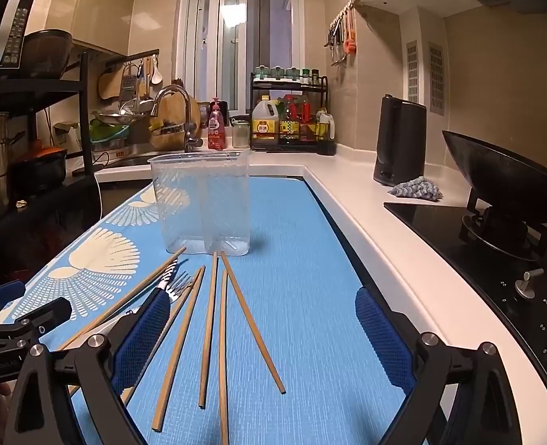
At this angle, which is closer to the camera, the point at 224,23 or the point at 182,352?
the point at 182,352

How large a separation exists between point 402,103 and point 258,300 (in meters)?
0.588

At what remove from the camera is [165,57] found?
1.080 meters

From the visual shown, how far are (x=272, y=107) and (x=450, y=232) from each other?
3.366 feet

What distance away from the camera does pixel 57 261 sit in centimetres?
28.5

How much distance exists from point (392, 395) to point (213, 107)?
134.2 cm

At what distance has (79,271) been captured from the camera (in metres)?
0.285

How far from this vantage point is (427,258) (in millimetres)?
270

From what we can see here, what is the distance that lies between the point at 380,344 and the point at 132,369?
9.1cm

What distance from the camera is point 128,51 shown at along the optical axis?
3.319 feet

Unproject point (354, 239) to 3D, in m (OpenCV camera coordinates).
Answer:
(0.127, 0.026, 0.363)

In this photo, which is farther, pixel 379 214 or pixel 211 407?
pixel 379 214

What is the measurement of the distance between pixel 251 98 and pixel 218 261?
1.071 m

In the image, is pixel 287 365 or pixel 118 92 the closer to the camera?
pixel 287 365

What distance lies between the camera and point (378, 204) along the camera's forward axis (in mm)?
458

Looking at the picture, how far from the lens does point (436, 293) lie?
206 millimetres

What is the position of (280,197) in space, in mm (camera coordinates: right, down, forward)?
(17, -65, 635)

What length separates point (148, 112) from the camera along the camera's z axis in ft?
3.775

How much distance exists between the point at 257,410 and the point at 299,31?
163.6 centimetres

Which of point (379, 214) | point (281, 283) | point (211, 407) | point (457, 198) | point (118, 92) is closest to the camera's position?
point (211, 407)

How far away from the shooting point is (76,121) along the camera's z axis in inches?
35.13

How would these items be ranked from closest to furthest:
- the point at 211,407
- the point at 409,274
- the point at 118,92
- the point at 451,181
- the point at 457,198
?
the point at 211,407 → the point at 409,274 → the point at 457,198 → the point at 451,181 → the point at 118,92

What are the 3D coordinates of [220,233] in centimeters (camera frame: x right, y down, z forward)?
(-8.1, 1.7, 36.4)
